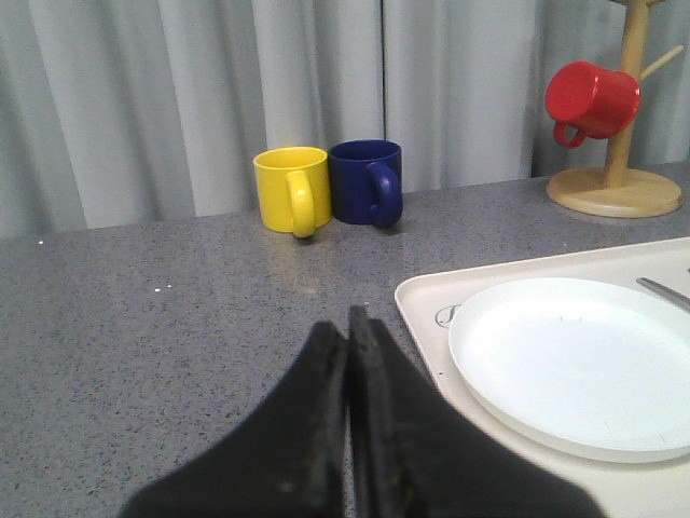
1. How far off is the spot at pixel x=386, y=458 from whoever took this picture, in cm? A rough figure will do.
Somewhere near 7 centimeters.
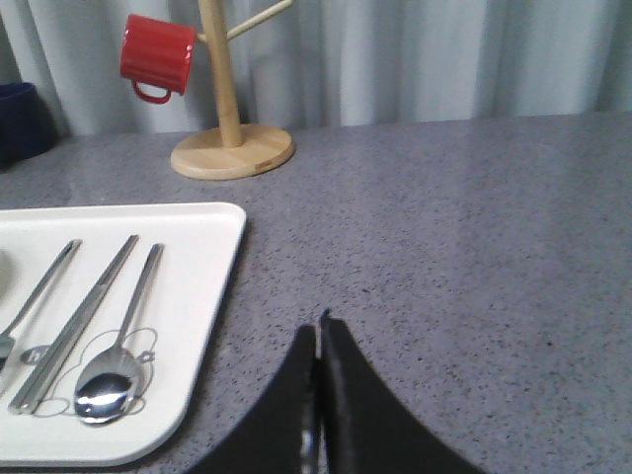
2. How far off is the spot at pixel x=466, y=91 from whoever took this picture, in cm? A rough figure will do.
Somewhere near 64 centimeters.
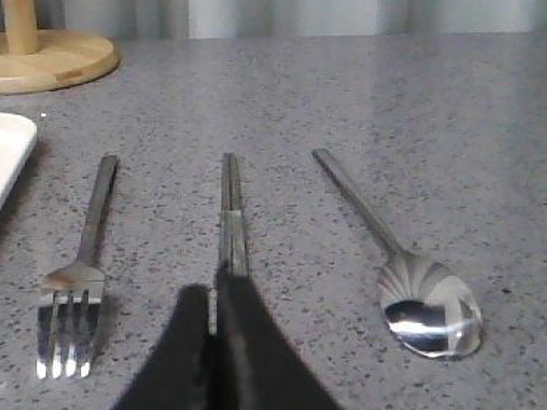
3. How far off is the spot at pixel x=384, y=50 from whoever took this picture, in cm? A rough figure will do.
Somewhere near 62 centimeters.
